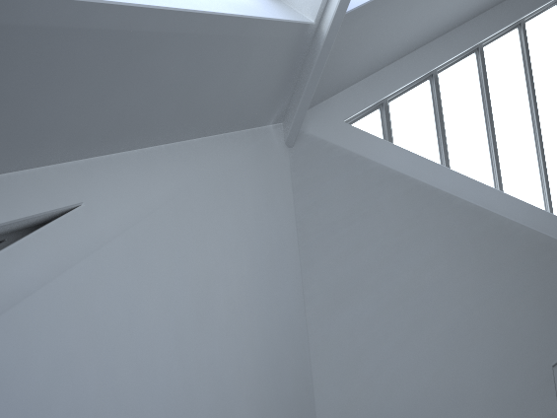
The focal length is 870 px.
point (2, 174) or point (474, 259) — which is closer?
point (2, 174)

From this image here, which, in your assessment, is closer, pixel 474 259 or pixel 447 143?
pixel 474 259

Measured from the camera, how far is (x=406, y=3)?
1548 centimetres

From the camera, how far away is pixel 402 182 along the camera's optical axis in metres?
16.2

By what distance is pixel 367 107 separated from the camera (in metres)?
16.5

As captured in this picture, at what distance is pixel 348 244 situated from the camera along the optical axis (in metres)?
15.5

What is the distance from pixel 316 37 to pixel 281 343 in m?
4.87

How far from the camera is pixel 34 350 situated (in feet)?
27.5

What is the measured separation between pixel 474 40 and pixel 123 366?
36.5 feet

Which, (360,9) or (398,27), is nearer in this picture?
(360,9)

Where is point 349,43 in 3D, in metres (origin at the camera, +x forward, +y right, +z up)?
(15.09, 1.23, 2.83)

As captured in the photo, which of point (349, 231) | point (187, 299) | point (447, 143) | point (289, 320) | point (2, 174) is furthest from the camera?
point (447, 143)

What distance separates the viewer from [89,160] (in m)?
10.2

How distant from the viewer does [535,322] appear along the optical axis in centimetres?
1680

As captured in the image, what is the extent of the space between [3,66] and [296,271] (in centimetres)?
775

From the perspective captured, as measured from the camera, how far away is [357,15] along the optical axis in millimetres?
14608

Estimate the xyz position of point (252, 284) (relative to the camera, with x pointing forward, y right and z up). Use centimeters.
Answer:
(1310, -38, -113)

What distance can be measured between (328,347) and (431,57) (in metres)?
6.22

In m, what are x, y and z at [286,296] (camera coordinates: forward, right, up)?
(14.20, 0.13, -1.42)

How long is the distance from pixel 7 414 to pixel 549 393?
1167 centimetres

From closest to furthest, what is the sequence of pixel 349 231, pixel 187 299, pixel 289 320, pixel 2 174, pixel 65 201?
1. pixel 2 174
2. pixel 65 201
3. pixel 187 299
4. pixel 289 320
5. pixel 349 231

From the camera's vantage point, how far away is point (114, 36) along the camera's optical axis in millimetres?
9098

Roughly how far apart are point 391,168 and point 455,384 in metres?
4.18
